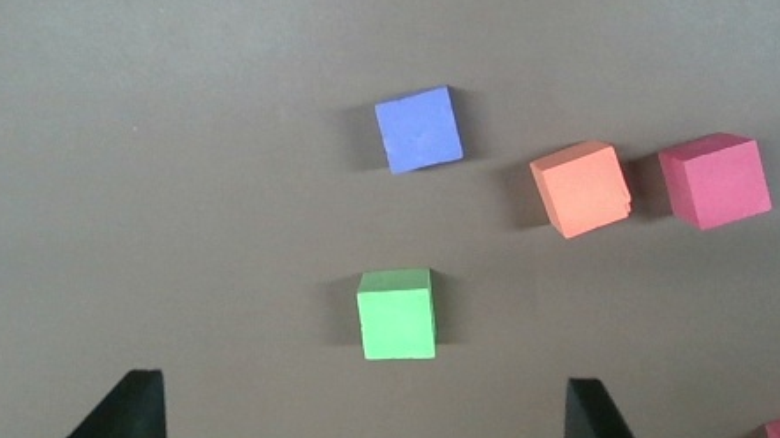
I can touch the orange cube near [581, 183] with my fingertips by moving 14.8 cm to the right, 0.6 cm up and 38.2 cm forward.
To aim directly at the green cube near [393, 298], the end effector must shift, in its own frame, down.
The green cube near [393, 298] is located 40.4 cm from the end effector's fingertips.
